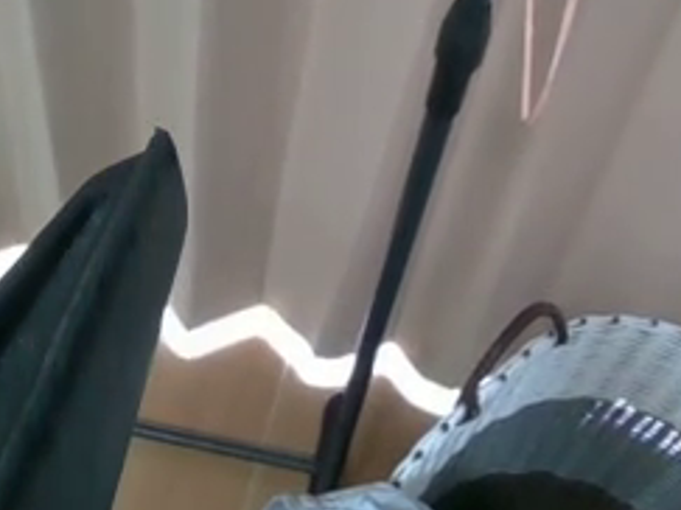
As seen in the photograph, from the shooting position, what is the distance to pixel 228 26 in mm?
950

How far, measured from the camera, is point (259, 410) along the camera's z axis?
1226 millimetres

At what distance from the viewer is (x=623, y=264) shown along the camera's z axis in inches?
37.53

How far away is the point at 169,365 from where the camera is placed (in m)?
1.251

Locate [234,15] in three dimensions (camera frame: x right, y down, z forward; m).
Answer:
(-0.106, -0.244, 0.938)

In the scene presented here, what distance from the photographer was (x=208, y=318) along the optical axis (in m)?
1.294

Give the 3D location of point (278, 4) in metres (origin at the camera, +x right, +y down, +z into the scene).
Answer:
(-0.061, -0.258, 0.942)

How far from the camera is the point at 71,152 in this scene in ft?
3.711

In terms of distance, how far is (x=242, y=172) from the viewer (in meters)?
1.145

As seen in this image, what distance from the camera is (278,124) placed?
109.4cm

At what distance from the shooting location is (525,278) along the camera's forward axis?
1.017 meters

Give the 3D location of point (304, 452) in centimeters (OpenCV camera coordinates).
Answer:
(-4.3, 25.2, 119.8)

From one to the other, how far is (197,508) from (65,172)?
43.5cm
